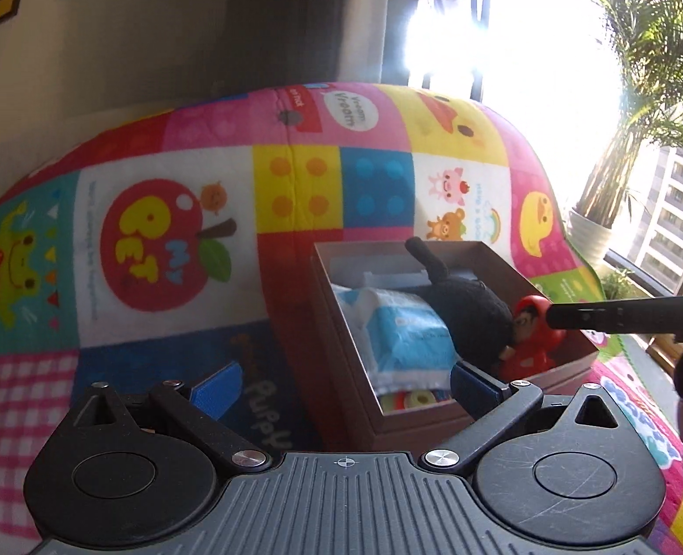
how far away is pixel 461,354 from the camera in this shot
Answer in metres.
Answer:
Close to 0.233 metres.
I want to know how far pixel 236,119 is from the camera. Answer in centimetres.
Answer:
About 33.4 centimetres from the camera.
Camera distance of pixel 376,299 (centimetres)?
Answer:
24.5 centimetres, roughly.
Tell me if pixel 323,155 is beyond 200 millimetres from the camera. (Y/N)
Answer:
Y
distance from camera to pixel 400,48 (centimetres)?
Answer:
It's about 57.0 centimetres away.
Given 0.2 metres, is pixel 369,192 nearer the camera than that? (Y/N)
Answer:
N
